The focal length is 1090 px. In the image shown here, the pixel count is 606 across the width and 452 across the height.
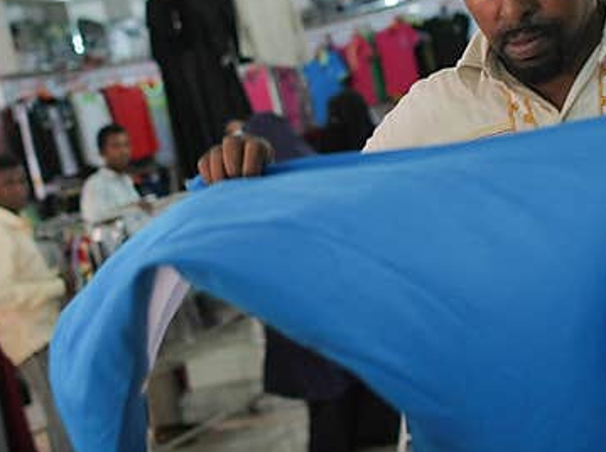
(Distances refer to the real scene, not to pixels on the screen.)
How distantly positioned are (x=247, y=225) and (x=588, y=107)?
0.80 meters

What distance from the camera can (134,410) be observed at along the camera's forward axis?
3.87ft

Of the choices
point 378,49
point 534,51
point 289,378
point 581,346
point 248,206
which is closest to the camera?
point 581,346

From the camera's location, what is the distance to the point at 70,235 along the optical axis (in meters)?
6.35

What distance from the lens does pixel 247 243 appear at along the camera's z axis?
1051mm

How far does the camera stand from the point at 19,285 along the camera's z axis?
5.49 m

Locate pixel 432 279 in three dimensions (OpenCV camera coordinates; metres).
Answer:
(0.11, 0.05, 0.96)

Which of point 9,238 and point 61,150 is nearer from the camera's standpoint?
point 9,238

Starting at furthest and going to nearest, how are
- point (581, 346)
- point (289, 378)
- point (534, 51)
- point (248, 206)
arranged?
point (289, 378), point (534, 51), point (248, 206), point (581, 346)

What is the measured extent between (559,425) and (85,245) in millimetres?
5408

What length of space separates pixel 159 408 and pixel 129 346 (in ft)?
19.4

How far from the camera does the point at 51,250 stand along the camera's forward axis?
6.67 meters

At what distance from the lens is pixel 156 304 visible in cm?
121

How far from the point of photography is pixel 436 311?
0.94 m

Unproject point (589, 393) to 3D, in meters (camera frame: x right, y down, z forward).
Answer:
(0.24, 0.14, 0.89)

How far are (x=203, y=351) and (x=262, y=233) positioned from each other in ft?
18.3

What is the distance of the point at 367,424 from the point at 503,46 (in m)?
4.09

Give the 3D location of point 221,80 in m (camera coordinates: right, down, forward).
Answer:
(-0.63, -1.13, 8.51)

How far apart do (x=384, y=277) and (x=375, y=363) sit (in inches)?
3.1

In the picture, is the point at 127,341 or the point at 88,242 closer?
the point at 127,341

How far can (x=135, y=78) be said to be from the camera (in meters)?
11.6

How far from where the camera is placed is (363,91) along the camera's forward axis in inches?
475

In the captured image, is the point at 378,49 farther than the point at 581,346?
Yes
